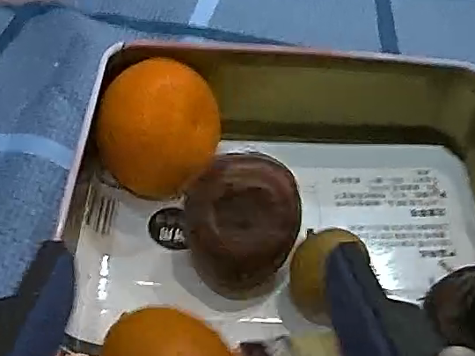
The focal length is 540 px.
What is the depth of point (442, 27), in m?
0.305
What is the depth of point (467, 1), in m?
0.325
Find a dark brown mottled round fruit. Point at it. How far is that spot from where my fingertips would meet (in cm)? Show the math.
Where the fingertips would meet: at (195, 254), depth ≈ 13.1 cm
Dark brown mottled round fruit: at (242, 204), depth ≈ 16.6 cm
Ahead = object depth − fingertip depth = 16.6 − 13.1 = 3.5 cm
Right of the fingertips ≈ 1.4 cm
Down from the fingertips ≈ -0.7 cm
Distance = √(ahead² + right² + down²) = √(3.5² + 1.4² + (-0.7)²) = 3.8 cm
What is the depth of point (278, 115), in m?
0.217
